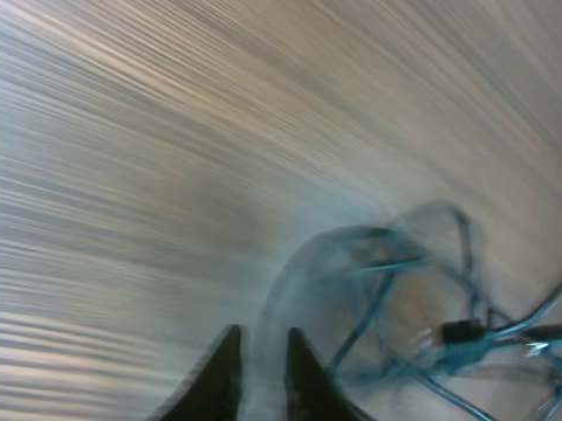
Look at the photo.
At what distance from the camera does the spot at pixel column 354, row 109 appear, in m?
0.267
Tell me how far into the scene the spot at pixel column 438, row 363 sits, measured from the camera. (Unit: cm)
35.6
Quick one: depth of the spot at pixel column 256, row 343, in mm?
241
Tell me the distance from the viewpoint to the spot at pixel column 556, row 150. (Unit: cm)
44.4
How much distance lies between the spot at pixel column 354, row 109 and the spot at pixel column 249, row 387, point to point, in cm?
19.9
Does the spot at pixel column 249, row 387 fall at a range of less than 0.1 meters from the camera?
no
